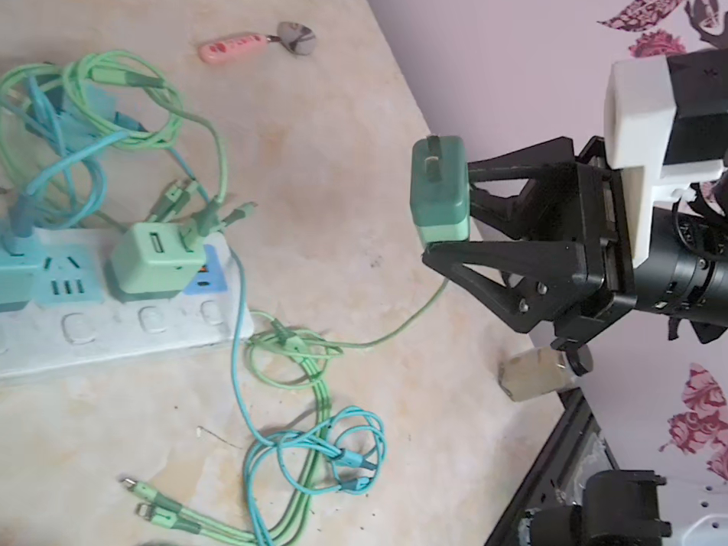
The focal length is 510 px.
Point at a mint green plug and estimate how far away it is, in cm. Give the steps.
Pixel: (437, 157)
Edges: (411, 190), (469, 190)
Span in pixels = 469 − 411 = 58 px
Actual span ≈ 2.8 cm
Depth = focal length × actual span / span in pixels = 510 × 2.8 / 58 = 24.6 cm
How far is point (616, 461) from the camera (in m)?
0.860
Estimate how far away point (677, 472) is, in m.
0.811
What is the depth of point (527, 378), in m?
0.643
